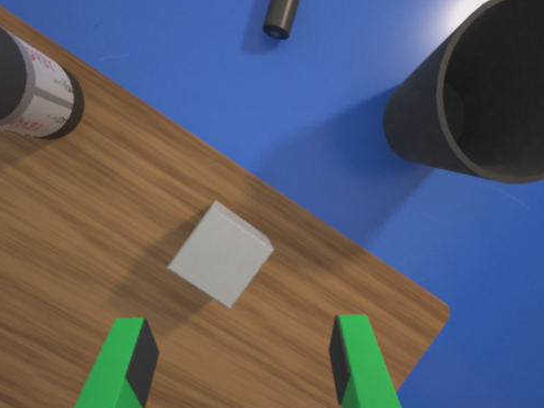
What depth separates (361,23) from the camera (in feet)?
0.758

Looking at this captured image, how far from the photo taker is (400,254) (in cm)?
24.8

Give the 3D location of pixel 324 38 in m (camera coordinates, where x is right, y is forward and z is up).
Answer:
(0.035, 0.229, 0.112)

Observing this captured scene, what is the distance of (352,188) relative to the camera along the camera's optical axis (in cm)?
24.0

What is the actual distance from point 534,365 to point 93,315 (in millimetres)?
353

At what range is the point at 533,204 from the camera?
0.844 feet

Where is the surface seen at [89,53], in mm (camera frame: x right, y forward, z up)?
(-119, 212, 97)

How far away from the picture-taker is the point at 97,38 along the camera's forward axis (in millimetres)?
212

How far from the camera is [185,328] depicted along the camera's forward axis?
0.759 feet

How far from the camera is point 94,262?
8.67 inches

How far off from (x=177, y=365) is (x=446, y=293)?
214 millimetres

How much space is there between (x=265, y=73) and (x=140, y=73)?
3.27 inches

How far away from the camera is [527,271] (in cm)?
26.2

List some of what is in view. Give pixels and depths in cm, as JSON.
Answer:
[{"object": "cube", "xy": [221, 255], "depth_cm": 18.5}, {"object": "cup", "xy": [506, 91], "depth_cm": 20.9}]

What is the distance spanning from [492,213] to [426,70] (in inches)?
5.66
